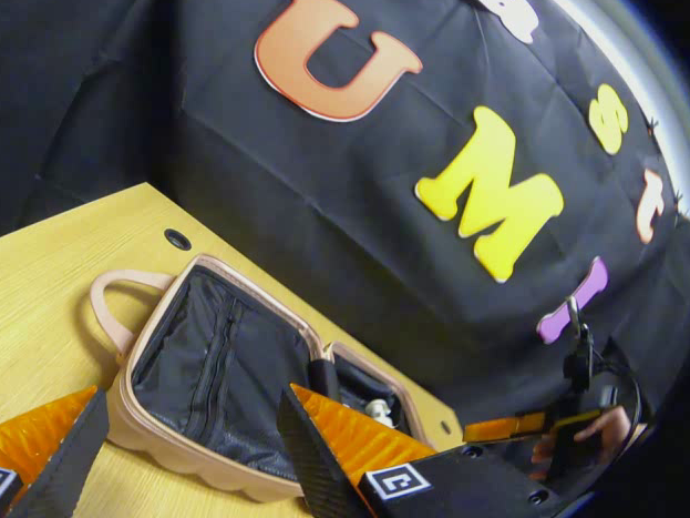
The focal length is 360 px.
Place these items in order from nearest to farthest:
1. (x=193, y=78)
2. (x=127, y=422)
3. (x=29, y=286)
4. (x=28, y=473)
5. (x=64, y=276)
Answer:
1. (x=28, y=473)
2. (x=127, y=422)
3. (x=29, y=286)
4. (x=64, y=276)
5. (x=193, y=78)

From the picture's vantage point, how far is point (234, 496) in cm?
22.7

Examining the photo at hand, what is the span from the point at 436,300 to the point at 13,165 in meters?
0.971

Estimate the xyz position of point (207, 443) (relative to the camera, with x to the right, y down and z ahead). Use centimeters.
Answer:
(-8.2, 14.9, 20.5)

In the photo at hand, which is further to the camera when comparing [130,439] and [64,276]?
[64,276]

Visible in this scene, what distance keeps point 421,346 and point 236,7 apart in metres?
0.958

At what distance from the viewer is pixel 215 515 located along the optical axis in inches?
7.82

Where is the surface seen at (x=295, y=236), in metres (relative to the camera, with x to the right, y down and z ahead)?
(-0.101, -0.051, 0.718)

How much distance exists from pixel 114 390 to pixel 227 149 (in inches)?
22.59

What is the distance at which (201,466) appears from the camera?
0.191m

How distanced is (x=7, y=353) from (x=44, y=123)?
577 millimetres

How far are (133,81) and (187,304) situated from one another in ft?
1.810

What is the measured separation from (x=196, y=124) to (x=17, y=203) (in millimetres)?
430

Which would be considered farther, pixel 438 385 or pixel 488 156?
pixel 438 385

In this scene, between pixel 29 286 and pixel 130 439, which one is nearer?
pixel 130 439

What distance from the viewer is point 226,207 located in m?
0.668

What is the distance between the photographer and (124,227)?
0.406 m

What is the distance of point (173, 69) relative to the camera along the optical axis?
0.534 meters

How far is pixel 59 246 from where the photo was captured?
0.881 ft

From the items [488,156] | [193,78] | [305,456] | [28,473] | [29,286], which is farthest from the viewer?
[488,156]

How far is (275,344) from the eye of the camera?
0.408 m

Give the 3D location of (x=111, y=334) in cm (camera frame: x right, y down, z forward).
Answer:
(-16.6, 6.7, 21.3)

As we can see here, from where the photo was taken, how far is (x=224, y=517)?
20.3 cm
